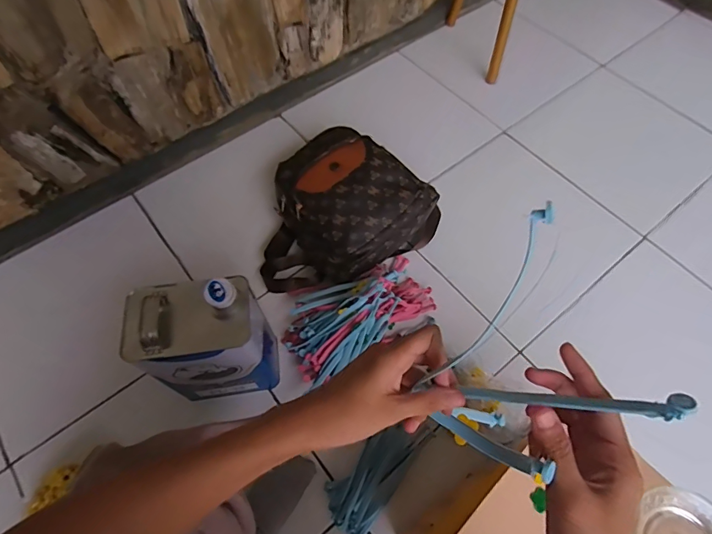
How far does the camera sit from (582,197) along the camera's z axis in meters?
0.945

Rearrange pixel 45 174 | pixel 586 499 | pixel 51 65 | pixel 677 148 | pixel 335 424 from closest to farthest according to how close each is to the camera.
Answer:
pixel 586 499, pixel 335 424, pixel 51 65, pixel 45 174, pixel 677 148

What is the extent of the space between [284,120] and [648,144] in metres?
0.931

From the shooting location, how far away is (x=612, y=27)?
1208 millimetres

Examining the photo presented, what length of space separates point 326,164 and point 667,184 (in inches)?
35.49

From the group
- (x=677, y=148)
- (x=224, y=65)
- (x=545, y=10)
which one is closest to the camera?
(x=224, y=65)

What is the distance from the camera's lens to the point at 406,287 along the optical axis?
827 millimetres

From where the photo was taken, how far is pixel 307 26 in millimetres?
970

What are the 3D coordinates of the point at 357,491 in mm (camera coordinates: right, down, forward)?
(2, 349, 669)

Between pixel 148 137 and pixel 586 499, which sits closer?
pixel 586 499

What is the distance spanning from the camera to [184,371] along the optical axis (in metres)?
0.607

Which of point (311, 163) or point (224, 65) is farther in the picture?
point (224, 65)

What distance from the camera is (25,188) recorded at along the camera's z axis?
0.809 meters

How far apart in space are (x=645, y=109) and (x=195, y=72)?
1.096 metres

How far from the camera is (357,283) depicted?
0.784m

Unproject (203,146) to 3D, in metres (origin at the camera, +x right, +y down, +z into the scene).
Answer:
(-0.350, -0.277, 0.988)

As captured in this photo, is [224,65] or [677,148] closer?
[224,65]

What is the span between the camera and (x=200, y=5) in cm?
80.4

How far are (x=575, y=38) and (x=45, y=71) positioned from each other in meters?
1.255

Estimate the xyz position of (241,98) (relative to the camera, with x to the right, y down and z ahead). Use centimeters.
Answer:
(-26.1, -38.5, 98.7)

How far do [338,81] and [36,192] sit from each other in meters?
0.699

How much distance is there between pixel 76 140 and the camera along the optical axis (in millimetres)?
820

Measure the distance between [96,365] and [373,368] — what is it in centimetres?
68.5
